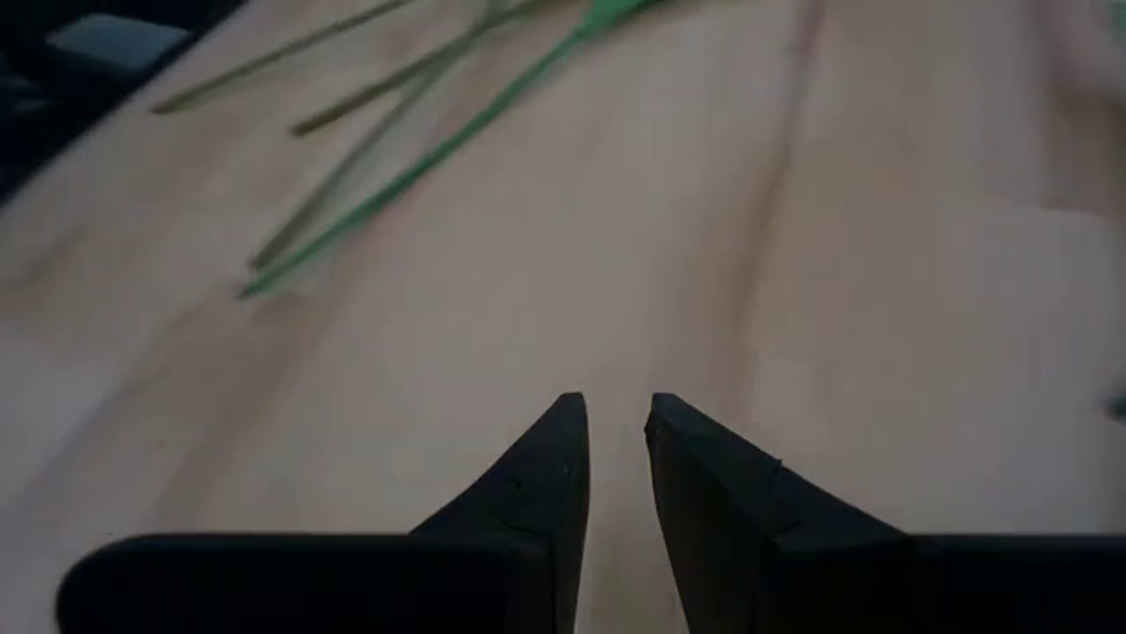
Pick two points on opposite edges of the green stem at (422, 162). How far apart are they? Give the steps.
Actual span ≈ 17.5 cm
Endpoints: (253, 294), (587, 36)
Span in the image = √((587 - 253)² + (294 - 36)²) = 422 px
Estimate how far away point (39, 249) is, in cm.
23.8
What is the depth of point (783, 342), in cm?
15.0
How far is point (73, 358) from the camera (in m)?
0.20
